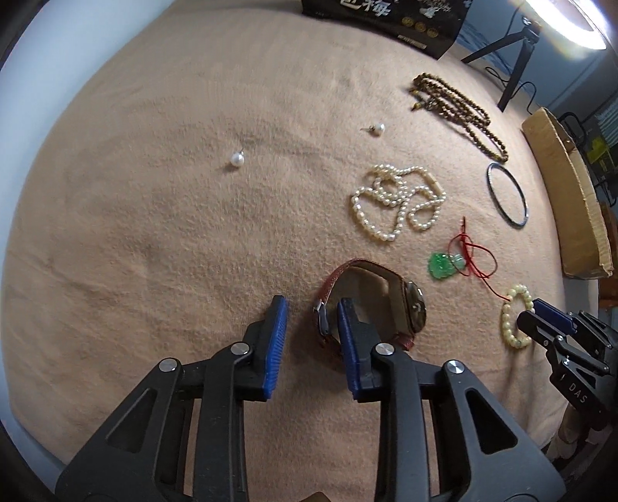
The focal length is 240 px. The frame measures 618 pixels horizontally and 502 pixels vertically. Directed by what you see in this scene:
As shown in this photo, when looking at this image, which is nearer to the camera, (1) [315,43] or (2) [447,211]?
(2) [447,211]

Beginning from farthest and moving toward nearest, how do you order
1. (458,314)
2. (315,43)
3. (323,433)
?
(315,43) > (458,314) > (323,433)

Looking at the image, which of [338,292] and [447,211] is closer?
[338,292]

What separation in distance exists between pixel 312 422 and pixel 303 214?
121 millimetres

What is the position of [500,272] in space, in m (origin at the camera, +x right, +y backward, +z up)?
(0.156, -0.148, -0.023)

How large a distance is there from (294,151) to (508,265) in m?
0.198

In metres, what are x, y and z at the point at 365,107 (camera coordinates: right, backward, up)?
(0.047, -0.171, 0.113)

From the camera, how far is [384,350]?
0.075 m

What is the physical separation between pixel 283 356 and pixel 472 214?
17.1cm

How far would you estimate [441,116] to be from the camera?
18.9cm

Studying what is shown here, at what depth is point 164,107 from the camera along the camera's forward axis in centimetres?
14.3

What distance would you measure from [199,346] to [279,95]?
18.3 centimetres

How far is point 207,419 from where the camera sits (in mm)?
44

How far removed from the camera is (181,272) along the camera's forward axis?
4.63 inches

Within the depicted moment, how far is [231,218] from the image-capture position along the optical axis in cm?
12.9

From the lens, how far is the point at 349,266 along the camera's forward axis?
121 millimetres

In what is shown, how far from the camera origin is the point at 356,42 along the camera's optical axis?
0.699 feet

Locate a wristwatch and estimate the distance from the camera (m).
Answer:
(386, 305), 0.129 m
